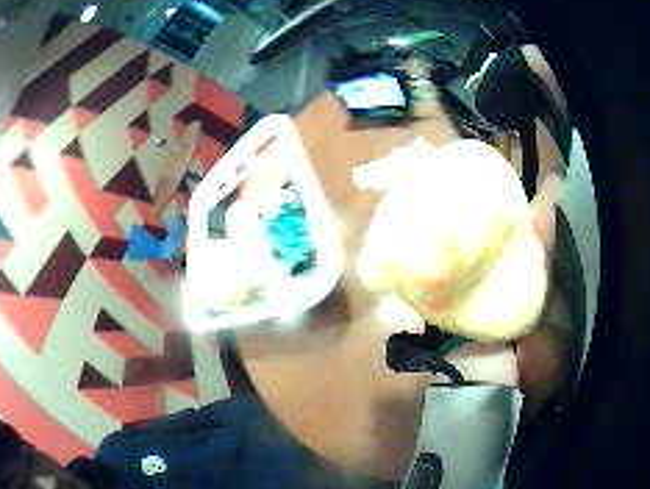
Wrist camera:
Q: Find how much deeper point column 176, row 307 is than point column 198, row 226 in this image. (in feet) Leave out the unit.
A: 4.0
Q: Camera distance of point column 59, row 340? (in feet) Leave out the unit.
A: 1.7
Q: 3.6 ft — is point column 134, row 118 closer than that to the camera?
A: nope
